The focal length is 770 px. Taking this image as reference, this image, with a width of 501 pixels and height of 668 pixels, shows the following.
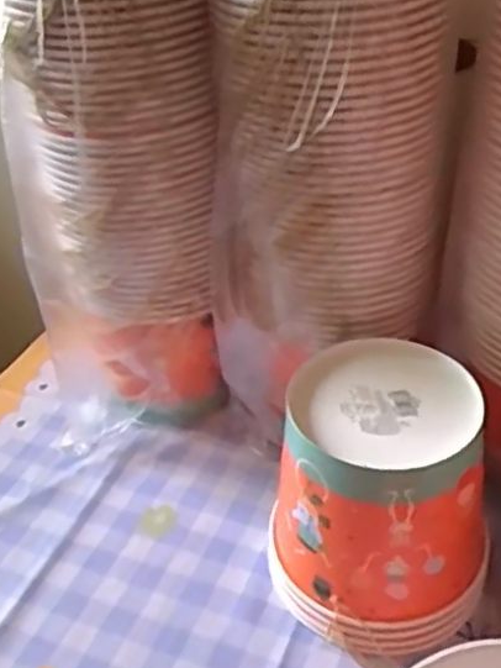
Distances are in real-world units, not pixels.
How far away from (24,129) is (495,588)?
519 millimetres

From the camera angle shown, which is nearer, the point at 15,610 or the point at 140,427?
the point at 15,610

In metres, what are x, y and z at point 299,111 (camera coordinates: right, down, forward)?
(0.032, -0.145, 0.492)

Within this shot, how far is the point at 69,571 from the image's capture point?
63.0cm

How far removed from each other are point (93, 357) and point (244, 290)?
0.656ft

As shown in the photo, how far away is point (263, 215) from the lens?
1.891 feet

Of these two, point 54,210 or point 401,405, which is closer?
point 401,405

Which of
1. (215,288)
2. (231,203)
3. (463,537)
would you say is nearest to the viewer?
(463,537)

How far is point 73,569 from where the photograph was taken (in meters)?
0.631

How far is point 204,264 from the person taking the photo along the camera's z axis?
0.656 meters

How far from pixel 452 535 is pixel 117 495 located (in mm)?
305

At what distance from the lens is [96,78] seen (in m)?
0.542

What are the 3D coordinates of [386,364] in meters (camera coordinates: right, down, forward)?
(0.100, 0.022, 0.565)

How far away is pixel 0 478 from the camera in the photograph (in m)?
0.725

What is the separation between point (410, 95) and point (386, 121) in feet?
0.083

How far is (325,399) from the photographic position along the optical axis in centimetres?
53.8

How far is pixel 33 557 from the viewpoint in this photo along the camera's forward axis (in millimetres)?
646

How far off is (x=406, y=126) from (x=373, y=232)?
0.083 meters

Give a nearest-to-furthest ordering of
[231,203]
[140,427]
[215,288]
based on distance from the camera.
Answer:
[231,203], [215,288], [140,427]

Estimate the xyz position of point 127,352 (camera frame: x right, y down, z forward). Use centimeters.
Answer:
(-11.1, 1.6, 71.0)

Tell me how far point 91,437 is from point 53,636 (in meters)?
0.198

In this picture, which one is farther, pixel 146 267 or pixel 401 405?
pixel 146 267

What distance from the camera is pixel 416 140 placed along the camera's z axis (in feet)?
1.734
